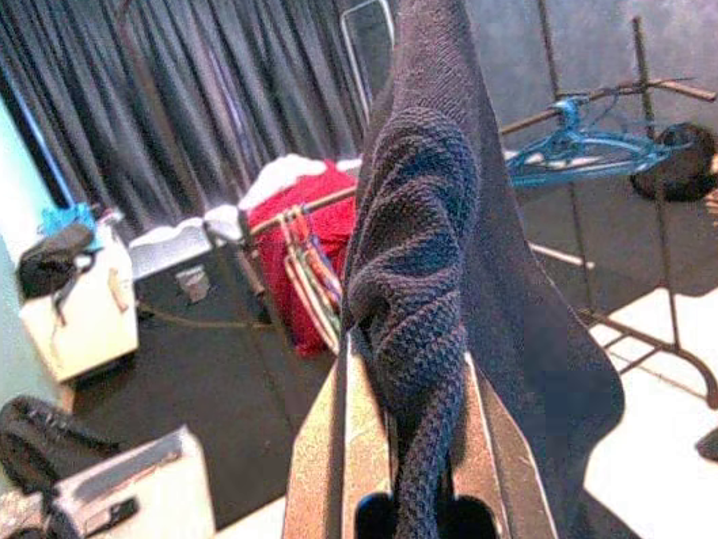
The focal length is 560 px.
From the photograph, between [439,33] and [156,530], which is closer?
[439,33]

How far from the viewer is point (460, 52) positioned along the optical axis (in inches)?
4.96

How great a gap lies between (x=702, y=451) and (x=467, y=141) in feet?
4.63

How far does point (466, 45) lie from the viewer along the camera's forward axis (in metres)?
0.13

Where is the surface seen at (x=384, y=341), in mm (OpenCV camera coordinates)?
(4, 10, 78)

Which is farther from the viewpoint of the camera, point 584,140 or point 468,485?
point 584,140

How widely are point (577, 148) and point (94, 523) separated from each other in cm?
112.7

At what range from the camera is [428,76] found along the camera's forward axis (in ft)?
0.37

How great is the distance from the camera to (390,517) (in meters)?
0.07

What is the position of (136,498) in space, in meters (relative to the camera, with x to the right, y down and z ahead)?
(-0.429, 0.442, 1.054)

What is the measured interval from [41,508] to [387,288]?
1221 millimetres

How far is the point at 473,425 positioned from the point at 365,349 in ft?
0.06

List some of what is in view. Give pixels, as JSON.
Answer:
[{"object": "blue hanger", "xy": [588, 155]}]

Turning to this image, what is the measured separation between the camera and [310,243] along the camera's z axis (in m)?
1.01

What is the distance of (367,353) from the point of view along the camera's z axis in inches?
3.22

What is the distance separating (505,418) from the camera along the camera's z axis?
0.07 m

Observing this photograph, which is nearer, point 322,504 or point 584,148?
point 322,504

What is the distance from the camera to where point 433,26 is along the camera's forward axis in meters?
0.13
